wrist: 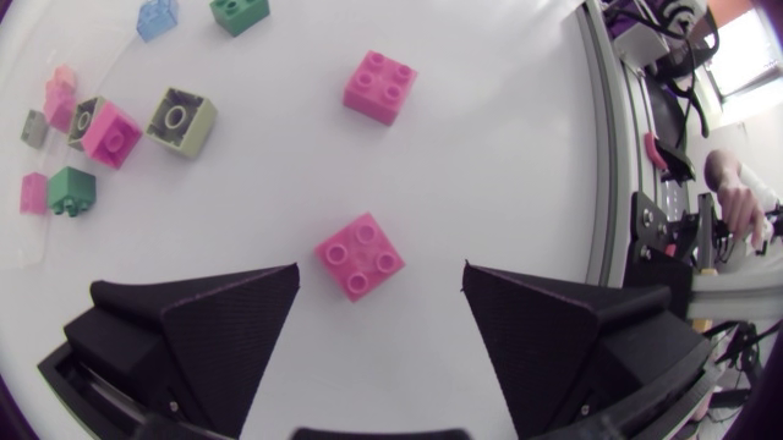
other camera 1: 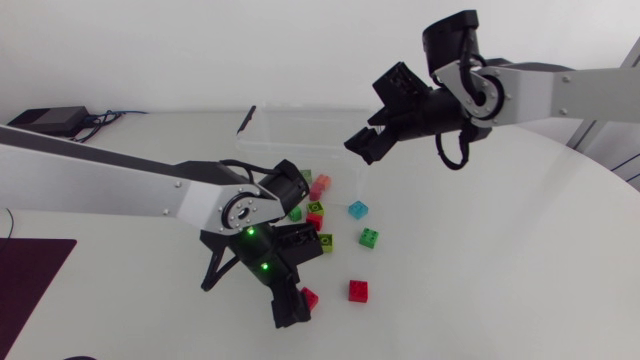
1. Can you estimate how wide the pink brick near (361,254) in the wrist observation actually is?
31 millimetres
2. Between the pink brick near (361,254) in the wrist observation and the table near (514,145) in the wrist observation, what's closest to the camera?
the pink brick
